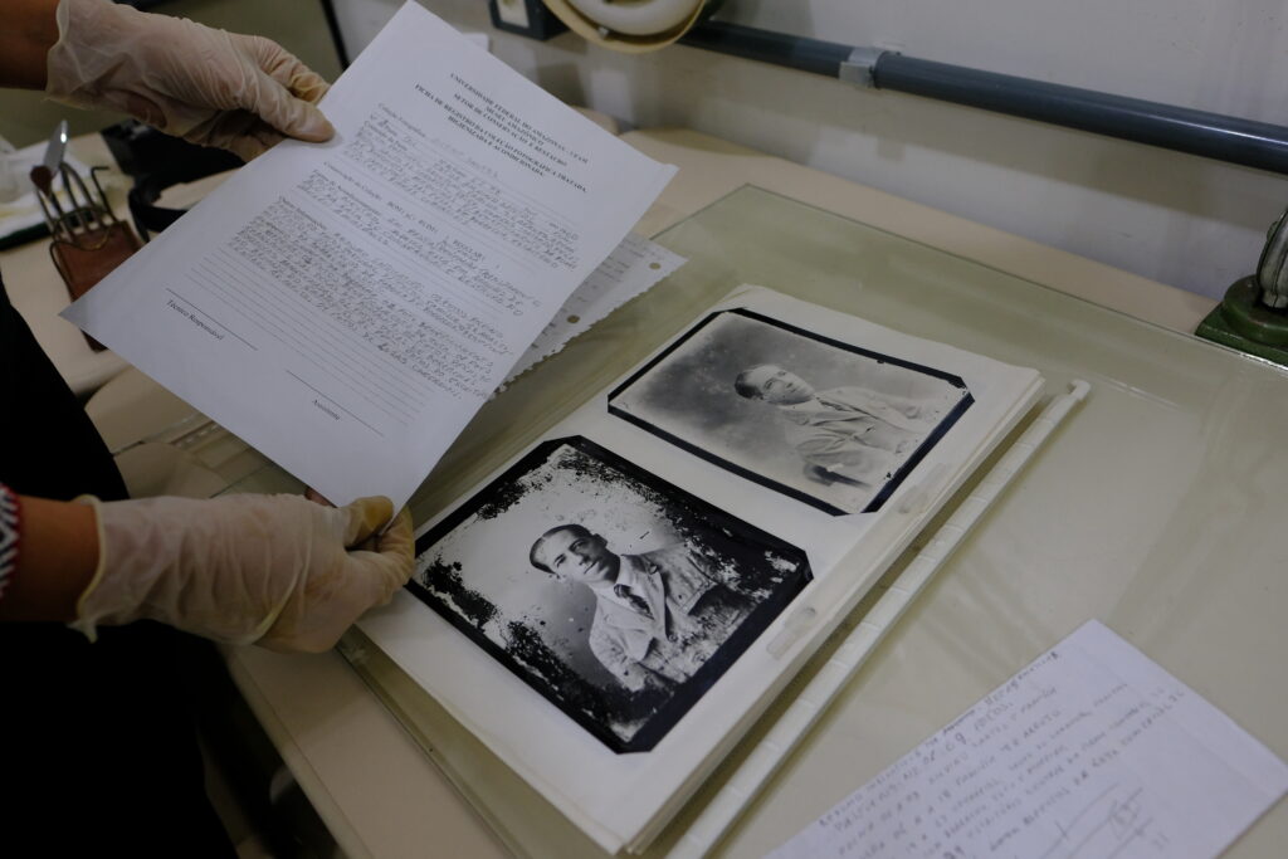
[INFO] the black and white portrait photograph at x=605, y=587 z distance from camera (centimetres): 53.1
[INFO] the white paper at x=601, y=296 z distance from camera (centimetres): 74.4
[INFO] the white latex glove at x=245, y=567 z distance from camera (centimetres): 49.4
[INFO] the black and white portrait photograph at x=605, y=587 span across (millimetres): 149
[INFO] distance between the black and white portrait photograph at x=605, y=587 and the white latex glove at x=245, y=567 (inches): 7.6
